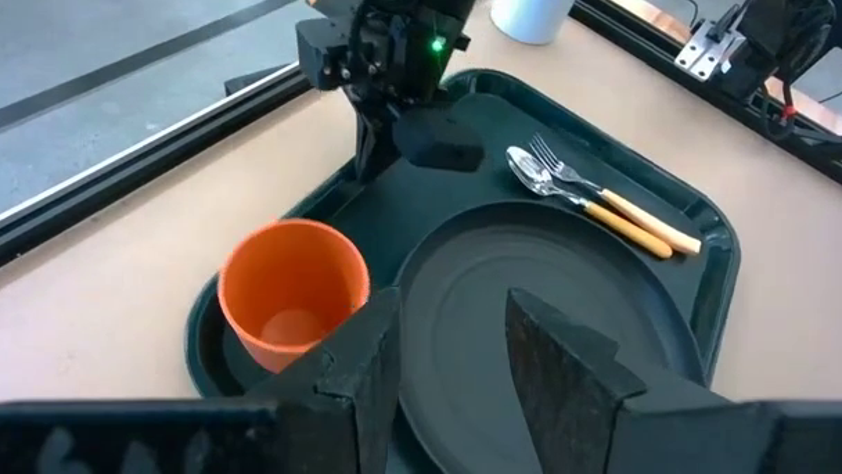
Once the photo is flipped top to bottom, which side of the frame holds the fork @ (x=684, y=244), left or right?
right
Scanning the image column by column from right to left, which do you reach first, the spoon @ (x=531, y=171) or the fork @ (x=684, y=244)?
the fork
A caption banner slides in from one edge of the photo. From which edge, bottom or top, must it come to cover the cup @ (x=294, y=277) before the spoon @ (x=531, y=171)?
bottom
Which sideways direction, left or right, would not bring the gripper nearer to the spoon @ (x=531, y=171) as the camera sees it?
left
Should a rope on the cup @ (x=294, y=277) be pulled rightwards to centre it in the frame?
yes
